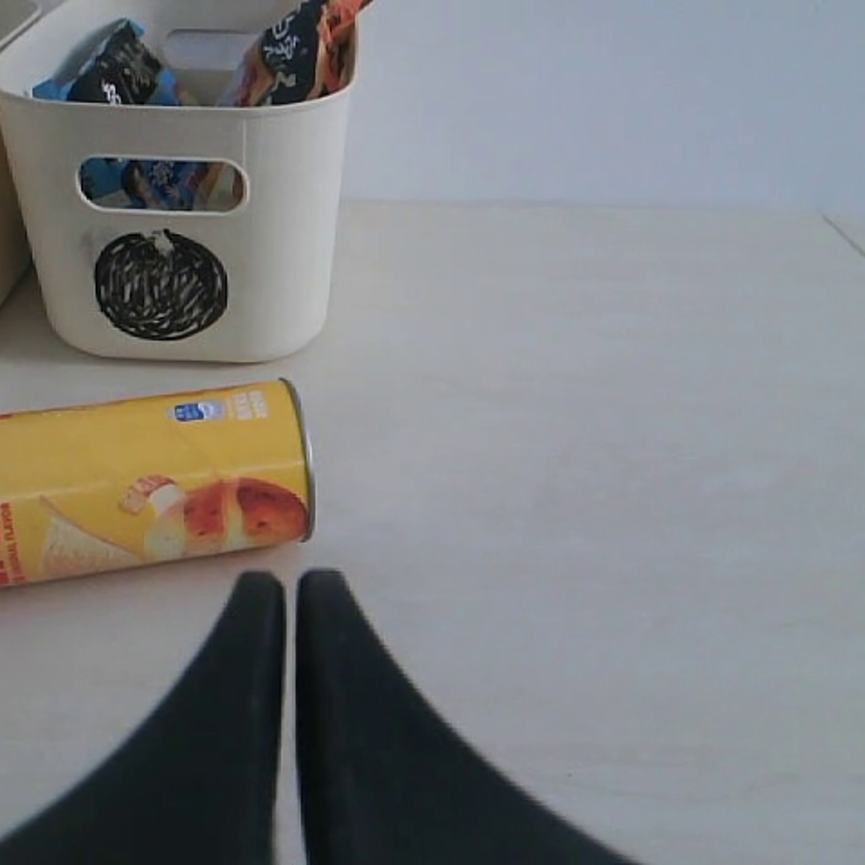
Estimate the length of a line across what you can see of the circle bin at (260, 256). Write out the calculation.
True span ≈ 15.7 cm
Opposite edges: (15, 181), (339, 181)
Span in the image = 339 - 15 = 324 px
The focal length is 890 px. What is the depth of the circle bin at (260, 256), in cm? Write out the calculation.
Depth = focal length * true span / span in the image = 890 * 15.7 / 324 = 43.1 cm
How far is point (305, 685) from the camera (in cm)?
9.5
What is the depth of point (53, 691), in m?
0.314
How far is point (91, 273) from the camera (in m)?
0.446
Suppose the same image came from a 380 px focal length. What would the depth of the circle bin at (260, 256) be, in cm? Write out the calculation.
Depth = focal length * true span / span in the image = 380 * 15.7 / 324 = 18.4 cm
